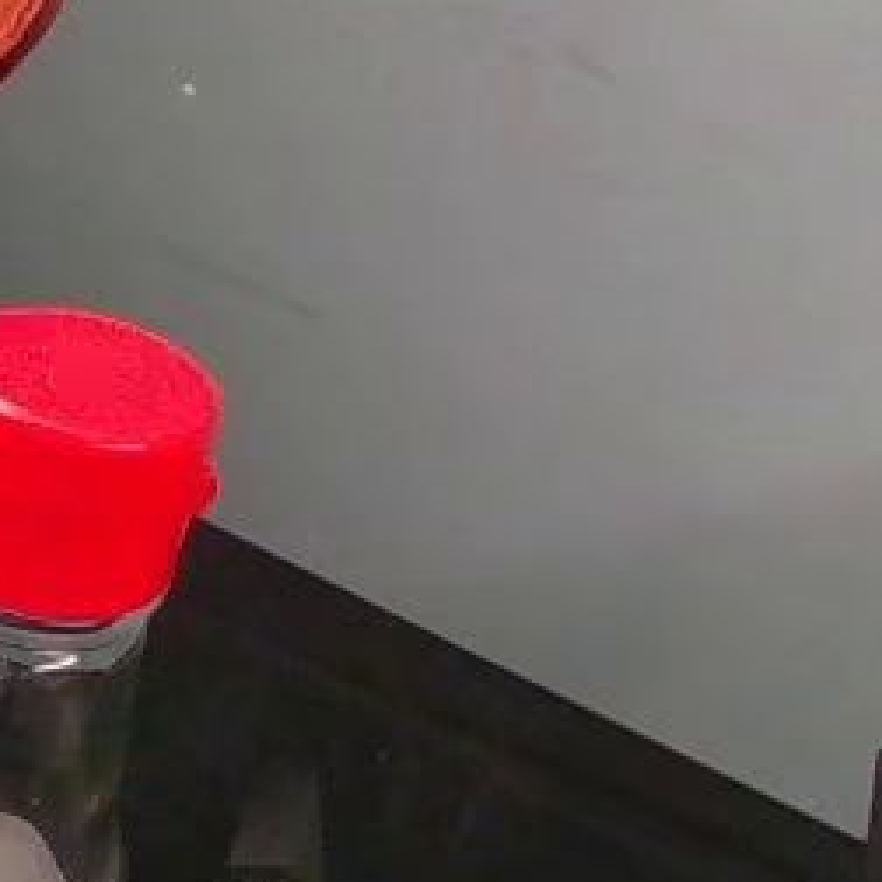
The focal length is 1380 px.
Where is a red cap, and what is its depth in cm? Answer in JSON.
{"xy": [64, 484], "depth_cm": 13.2}
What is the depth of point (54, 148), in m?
0.74
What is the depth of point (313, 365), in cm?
73.7
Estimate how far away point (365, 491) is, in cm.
74.9
